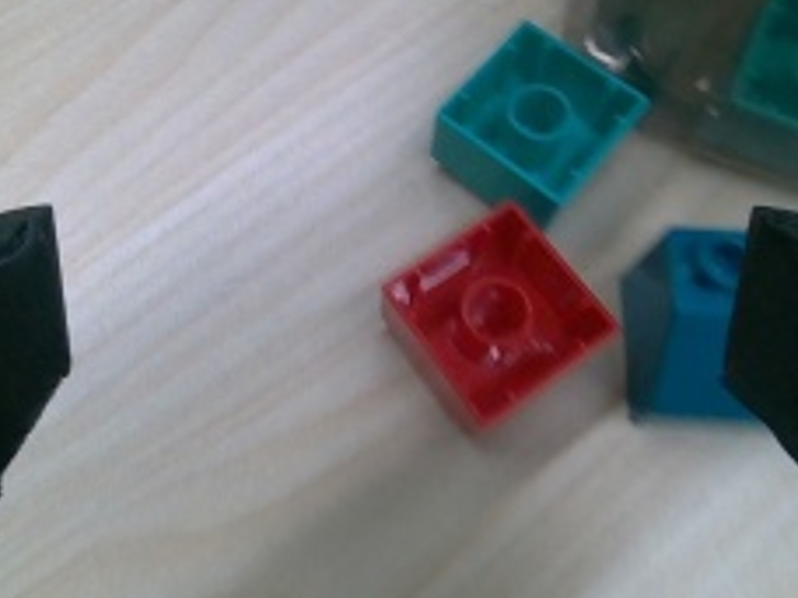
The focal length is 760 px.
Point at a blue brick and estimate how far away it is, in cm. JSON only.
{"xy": [687, 316], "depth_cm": 13.3}
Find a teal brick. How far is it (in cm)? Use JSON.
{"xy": [537, 113], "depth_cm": 16.4}
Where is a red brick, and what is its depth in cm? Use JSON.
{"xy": [498, 312], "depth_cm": 14.6}
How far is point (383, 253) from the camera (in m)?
0.170
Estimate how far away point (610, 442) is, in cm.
15.2
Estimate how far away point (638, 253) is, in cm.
16.7
